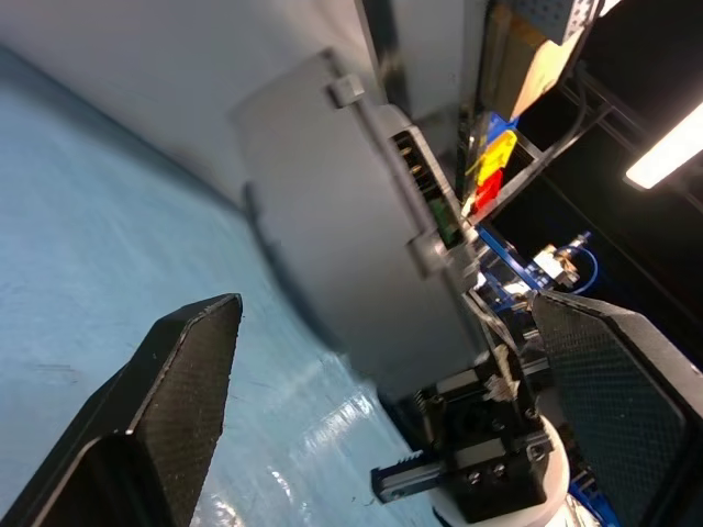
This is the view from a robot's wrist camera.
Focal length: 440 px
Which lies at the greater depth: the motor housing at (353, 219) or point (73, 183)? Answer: point (73, 183)
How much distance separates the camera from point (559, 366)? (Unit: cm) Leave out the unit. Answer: 9.5
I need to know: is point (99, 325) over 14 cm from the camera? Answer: yes
